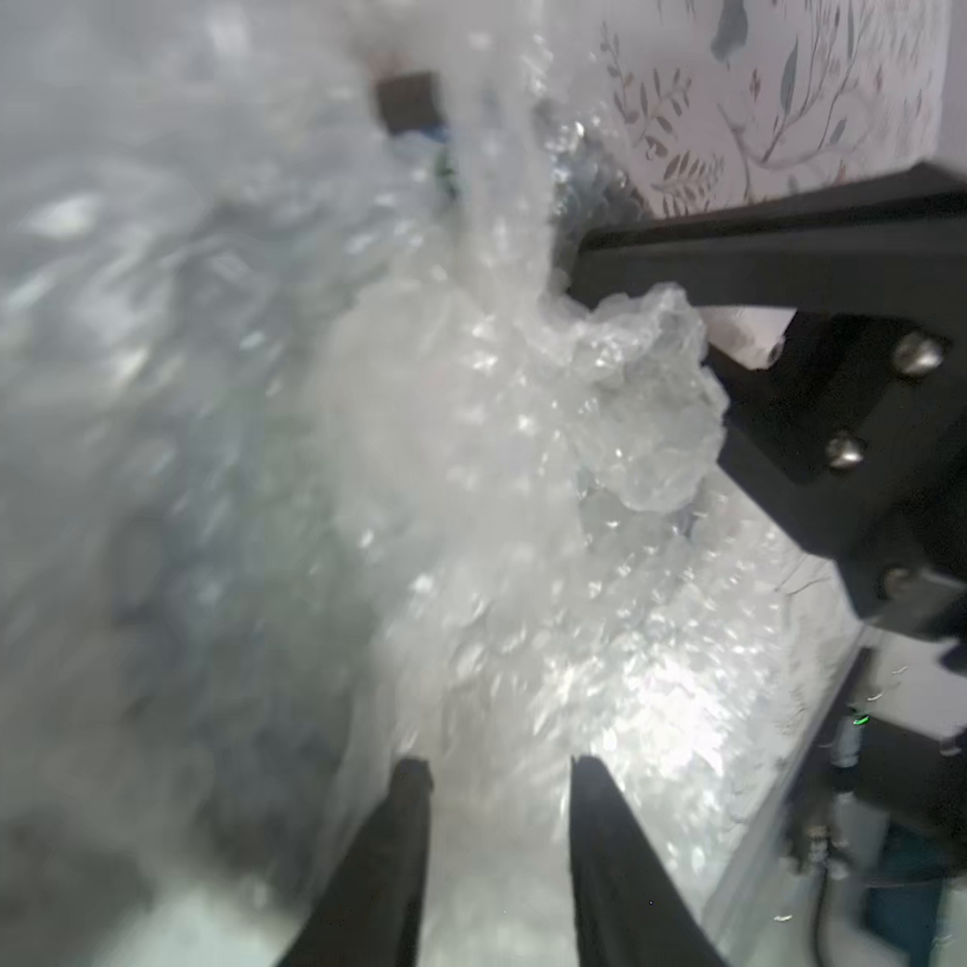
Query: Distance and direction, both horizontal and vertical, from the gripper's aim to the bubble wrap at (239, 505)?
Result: 4.3 centimeters left, 4.7 centimeters up.
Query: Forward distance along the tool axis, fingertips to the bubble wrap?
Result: About 1.0 centimeters.
